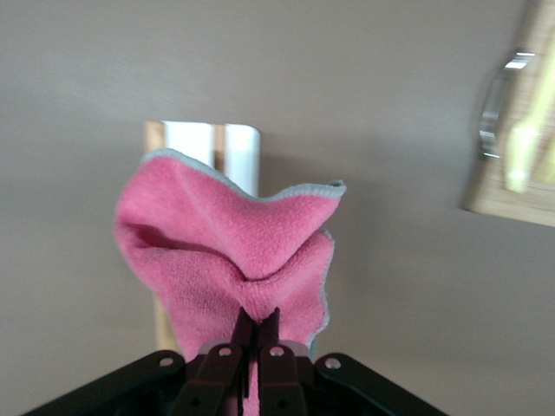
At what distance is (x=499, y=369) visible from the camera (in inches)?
18.06

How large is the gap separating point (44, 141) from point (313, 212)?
352 millimetres

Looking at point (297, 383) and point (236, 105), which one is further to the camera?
point (236, 105)

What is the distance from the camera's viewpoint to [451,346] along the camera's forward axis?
1.465 feet

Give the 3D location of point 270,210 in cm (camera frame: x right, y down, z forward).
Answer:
(-0.4, -0.1, 14.9)

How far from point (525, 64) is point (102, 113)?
1.486 ft

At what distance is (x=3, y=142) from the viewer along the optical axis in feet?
1.179

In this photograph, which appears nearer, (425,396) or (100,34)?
(100,34)

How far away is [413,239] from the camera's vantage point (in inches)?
16.05

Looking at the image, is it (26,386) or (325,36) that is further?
(26,386)

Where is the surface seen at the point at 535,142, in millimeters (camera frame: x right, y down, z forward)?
(283, -77, 370)

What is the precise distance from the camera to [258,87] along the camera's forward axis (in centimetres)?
35.8

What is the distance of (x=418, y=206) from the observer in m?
0.398

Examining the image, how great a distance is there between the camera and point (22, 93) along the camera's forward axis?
0.349 m

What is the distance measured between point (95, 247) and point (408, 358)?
1.384 ft

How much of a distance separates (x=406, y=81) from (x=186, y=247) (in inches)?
12.16

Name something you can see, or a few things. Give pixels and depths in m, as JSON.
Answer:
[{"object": "pink cloth", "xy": [225, 243], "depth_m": 0.155}, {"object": "tray", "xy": [237, 152], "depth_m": 0.359}]

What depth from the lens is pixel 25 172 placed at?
368mm
